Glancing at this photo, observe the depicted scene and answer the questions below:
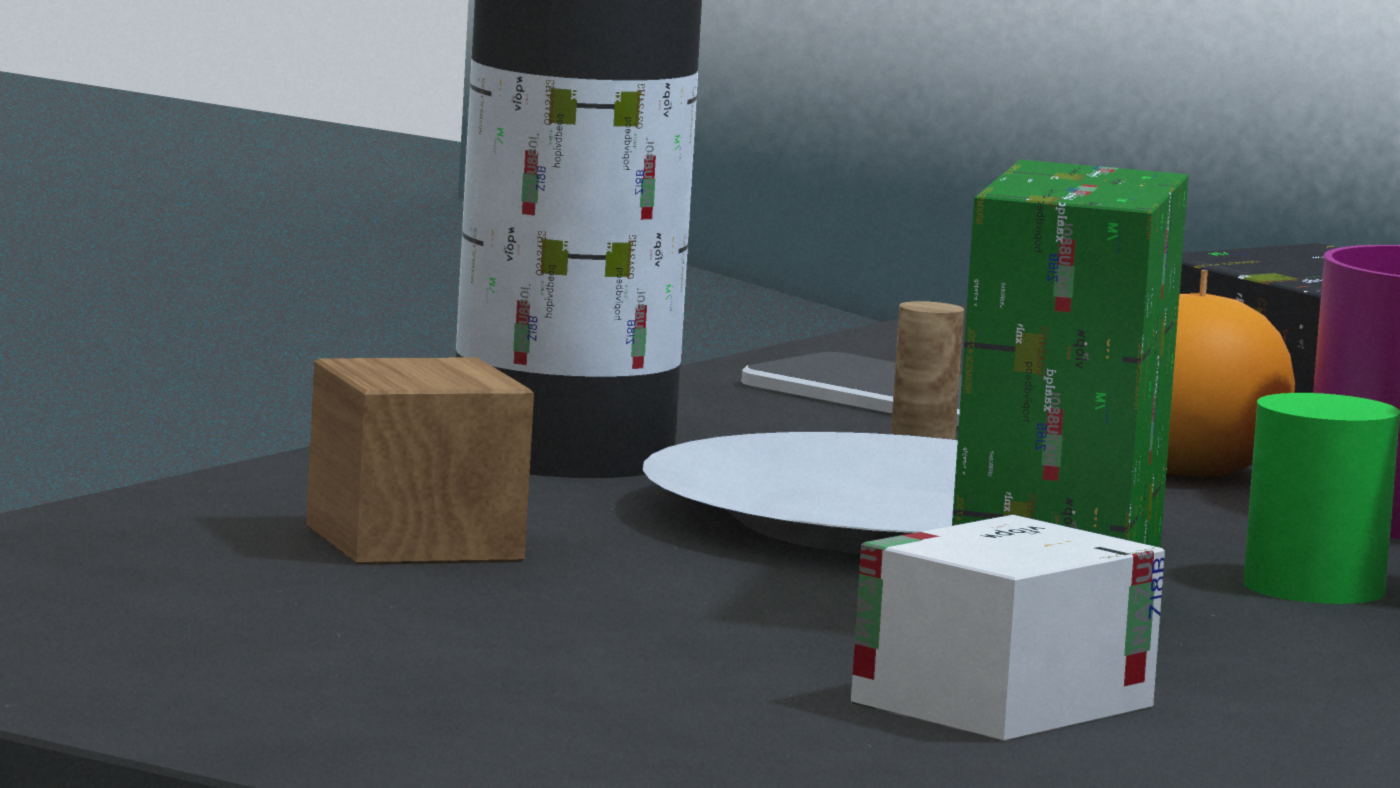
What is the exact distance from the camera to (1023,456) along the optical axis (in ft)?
6.951

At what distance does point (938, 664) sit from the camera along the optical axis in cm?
199.9

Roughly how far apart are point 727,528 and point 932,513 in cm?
8.3

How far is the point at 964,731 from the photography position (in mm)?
1995

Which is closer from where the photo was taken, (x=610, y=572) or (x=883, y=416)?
(x=610, y=572)

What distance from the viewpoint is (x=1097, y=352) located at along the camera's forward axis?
2.107m

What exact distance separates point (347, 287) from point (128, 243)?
1.105 feet

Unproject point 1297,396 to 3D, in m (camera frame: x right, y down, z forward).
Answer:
(0.219, 0.001, 2.254)

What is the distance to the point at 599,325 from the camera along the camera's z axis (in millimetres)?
2360

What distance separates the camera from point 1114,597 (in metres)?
2.017

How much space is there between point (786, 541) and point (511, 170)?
0.193 metres

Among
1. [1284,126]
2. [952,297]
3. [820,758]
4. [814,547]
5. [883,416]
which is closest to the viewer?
[820,758]

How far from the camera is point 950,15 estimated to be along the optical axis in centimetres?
665.7

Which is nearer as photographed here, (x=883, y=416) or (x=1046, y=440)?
(x=1046, y=440)

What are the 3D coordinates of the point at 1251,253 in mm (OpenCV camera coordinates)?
(235, -60, 2614)

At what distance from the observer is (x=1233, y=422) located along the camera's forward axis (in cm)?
241.0

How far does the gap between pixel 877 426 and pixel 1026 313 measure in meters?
0.406

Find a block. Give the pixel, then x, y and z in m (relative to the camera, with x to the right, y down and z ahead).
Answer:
[419,460], at (-0.100, 0.024, 2.191)
